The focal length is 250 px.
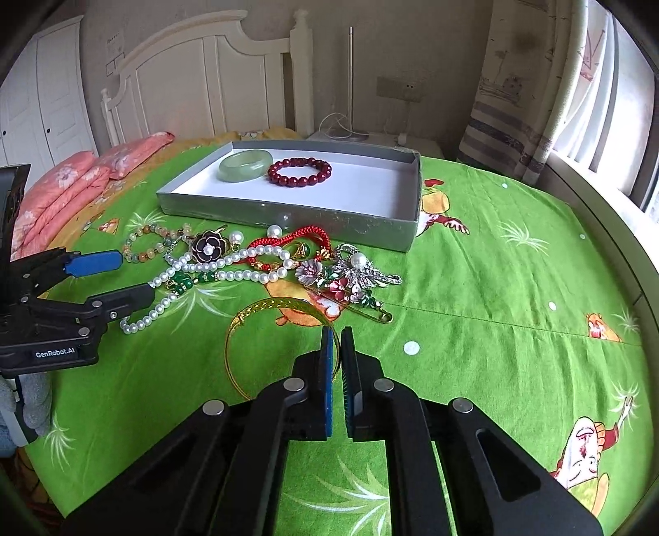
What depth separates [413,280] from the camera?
18.8cm

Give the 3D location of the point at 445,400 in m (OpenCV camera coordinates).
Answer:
(0.067, 0.075, 0.124)

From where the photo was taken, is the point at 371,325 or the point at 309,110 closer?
the point at 371,325

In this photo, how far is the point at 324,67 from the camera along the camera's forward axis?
788 millimetres

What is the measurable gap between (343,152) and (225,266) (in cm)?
23.0

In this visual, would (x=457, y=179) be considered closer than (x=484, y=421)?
No

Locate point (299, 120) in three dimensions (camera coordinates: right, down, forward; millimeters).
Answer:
(-135, -648, 935)

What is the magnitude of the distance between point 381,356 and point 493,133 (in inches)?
29.50

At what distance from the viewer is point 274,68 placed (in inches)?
31.03

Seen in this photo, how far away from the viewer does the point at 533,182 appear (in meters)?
0.41

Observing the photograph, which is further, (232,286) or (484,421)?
(232,286)

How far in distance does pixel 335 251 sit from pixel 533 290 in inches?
7.25

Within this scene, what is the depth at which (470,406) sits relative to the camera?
0.204 ft

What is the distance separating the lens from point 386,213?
24.7 centimetres

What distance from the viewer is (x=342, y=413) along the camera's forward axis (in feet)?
0.41

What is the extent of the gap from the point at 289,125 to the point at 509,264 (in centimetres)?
107.6

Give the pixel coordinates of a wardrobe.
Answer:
[37,95]

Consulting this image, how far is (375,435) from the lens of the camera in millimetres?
65
